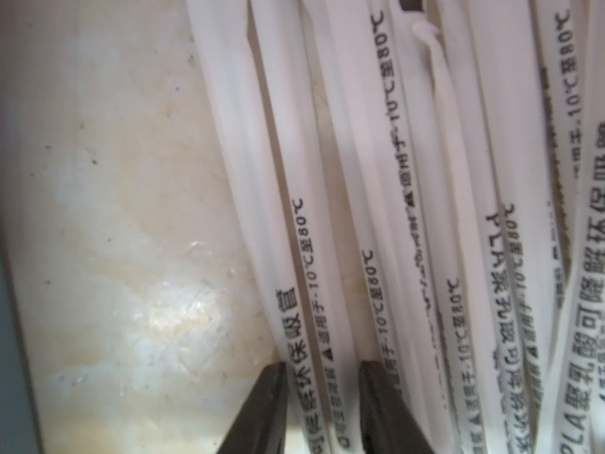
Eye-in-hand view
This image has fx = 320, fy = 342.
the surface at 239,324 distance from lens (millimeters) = 96
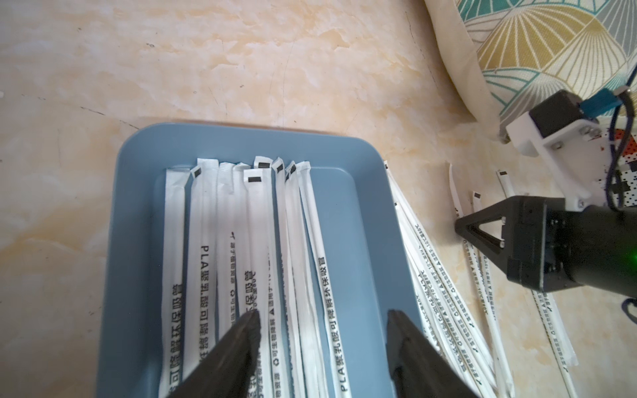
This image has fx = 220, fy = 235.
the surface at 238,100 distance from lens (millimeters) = 204
